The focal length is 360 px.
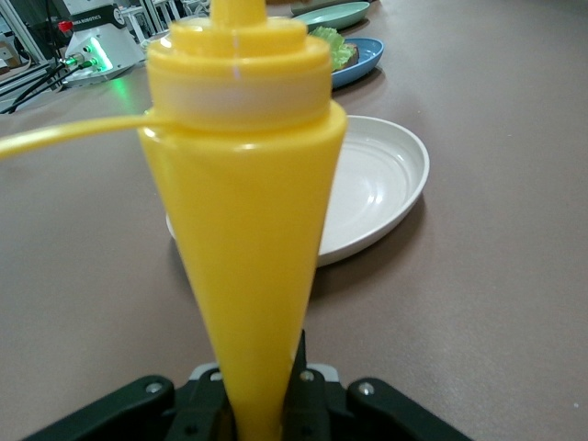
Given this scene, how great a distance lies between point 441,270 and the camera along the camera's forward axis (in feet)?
0.663

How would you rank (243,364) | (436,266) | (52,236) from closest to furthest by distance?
(243,364), (436,266), (52,236)

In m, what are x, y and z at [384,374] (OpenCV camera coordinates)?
(0.040, 0.070, 0.163)

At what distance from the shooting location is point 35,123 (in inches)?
27.60

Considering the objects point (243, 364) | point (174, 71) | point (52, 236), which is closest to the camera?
point (174, 71)

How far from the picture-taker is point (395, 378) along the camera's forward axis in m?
0.160

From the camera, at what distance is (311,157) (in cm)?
7.0

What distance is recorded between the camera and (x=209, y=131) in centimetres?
6.5

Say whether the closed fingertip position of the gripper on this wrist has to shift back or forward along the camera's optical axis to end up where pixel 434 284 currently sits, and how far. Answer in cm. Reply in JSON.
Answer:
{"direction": "forward", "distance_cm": 3.2}

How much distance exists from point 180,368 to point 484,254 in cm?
18.1

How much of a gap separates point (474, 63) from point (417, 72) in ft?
0.222

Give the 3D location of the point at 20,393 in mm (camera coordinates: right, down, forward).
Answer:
(-155, 97, 199)

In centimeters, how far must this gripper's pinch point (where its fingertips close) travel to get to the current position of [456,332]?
8.9

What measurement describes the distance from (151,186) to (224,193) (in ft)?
1.090

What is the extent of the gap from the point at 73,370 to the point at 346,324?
159mm

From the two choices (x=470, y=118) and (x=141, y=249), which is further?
(x=470, y=118)

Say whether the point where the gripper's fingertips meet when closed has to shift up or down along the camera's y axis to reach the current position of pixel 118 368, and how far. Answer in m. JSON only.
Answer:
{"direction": "down", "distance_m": 0.023}

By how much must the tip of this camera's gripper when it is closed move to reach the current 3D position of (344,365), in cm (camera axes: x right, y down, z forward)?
(3.4, 0.9, 0.6)

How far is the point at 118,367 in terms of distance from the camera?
19.8 cm

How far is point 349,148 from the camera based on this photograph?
0.315 metres

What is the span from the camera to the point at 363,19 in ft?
2.599

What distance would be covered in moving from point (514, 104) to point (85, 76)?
949 mm

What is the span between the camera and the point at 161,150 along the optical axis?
0.067 meters

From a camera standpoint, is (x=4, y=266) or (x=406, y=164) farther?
(x=4, y=266)

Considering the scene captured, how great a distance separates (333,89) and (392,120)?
0.142 m

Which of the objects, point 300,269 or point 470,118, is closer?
point 300,269

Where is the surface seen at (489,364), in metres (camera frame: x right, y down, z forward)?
(0.085, 0.063, 0.156)
